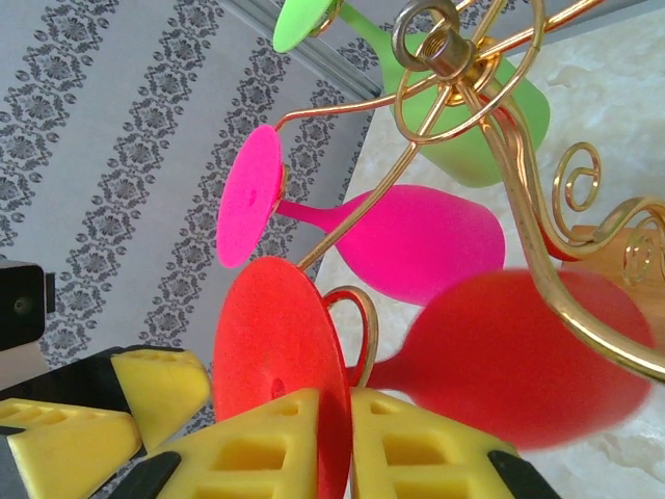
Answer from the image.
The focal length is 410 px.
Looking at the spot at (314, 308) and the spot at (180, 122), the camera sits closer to the spot at (314, 308).
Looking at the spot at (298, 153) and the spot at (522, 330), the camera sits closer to the spot at (522, 330).
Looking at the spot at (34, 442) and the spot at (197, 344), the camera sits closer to the spot at (34, 442).
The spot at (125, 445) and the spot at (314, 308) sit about 4.6 in from each other.
